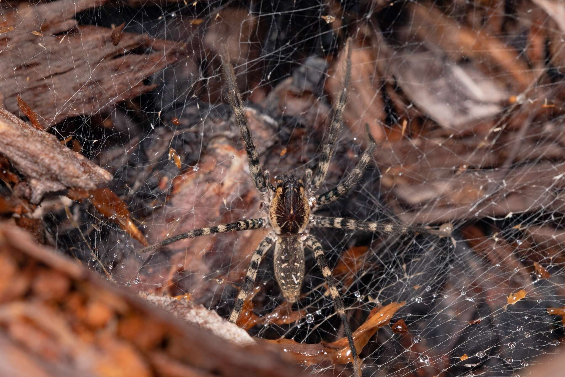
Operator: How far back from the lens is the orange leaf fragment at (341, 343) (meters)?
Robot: About 0.045 m.
